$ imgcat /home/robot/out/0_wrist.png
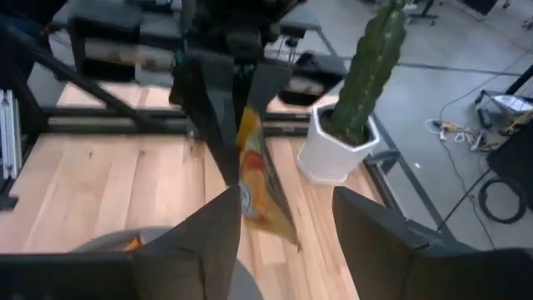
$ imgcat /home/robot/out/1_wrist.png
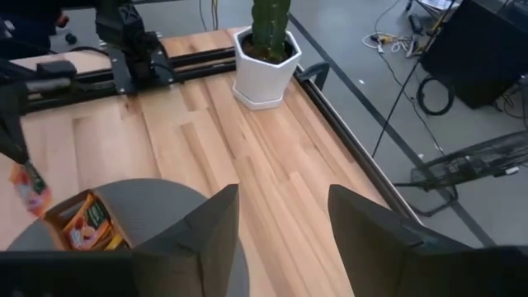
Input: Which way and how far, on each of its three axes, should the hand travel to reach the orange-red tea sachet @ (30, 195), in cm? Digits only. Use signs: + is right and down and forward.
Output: (-27.2, 9.8, 16.5)
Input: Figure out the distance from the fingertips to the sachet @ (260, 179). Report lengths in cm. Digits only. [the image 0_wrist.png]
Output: 3.4
